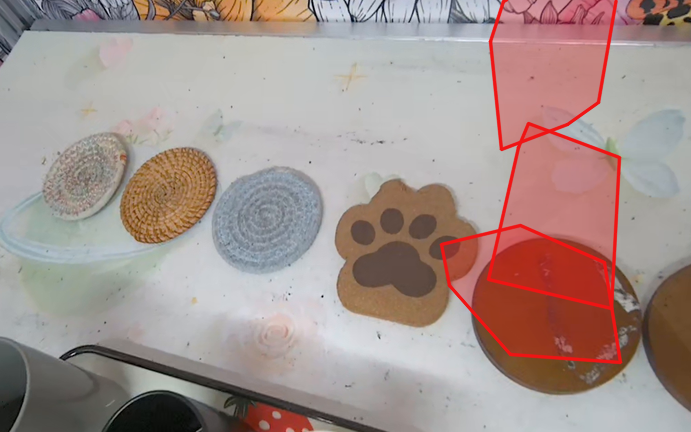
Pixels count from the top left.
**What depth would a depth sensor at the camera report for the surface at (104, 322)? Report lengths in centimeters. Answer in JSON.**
{"estimate_cm": 41.7}

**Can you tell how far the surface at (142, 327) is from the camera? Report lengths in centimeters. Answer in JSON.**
{"estimate_cm": 40.6}

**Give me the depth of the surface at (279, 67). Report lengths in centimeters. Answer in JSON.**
{"estimate_cm": 53.9}

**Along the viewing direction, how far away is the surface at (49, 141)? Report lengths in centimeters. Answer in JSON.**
{"estimate_cm": 56.0}

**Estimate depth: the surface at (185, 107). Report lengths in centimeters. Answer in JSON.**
{"estimate_cm": 53.9}

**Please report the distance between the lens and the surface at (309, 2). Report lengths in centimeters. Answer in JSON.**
{"estimate_cm": 57.3}

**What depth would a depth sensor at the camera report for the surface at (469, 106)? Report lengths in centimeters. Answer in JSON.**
{"estimate_cm": 45.8}

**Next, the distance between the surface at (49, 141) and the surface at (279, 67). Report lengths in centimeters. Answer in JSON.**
{"estimate_cm": 29.6}

